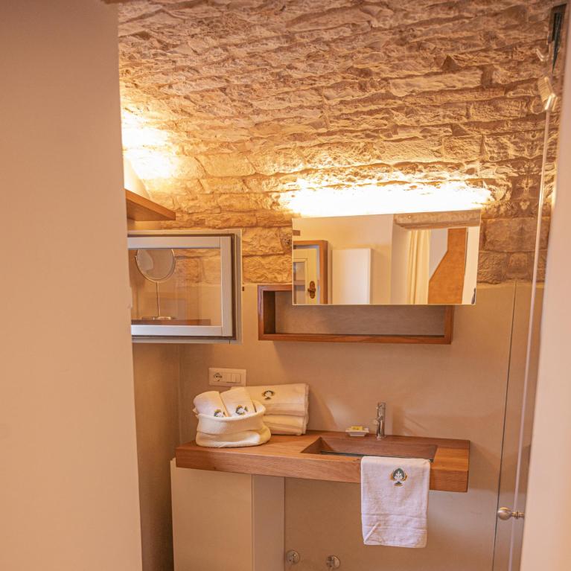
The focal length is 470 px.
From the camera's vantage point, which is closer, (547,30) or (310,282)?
(547,30)

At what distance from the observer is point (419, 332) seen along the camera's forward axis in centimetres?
233

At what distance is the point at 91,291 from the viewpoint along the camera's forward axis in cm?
102

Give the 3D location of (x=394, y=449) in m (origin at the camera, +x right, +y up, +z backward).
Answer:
(0.52, -0.78, -2.27)

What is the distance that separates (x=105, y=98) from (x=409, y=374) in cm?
187

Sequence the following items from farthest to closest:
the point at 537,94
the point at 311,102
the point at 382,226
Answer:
the point at 382,226
the point at 311,102
the point at 537,94

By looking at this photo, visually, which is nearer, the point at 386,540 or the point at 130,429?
the point at 130,429

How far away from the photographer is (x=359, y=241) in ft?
7.37

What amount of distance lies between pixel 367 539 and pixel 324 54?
1939 mm

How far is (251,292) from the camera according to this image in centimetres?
254

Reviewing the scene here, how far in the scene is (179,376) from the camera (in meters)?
2.71

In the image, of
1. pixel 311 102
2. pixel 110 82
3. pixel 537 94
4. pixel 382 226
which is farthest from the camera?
pixel 382 226

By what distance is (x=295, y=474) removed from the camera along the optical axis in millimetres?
2057

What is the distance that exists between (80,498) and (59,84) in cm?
83

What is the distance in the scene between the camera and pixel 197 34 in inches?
57.2

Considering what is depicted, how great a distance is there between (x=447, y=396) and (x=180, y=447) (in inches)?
51.3

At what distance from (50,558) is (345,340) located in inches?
63.2

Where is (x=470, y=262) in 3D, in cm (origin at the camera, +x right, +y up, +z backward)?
(82, 10, -210)

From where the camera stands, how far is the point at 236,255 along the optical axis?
2084 mm

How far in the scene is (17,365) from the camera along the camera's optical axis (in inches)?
32.4

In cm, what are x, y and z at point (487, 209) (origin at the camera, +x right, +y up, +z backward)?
(91, 34, -212)

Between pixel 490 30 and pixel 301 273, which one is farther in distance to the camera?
pixel 301 273

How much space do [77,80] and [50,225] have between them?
311 millimetres
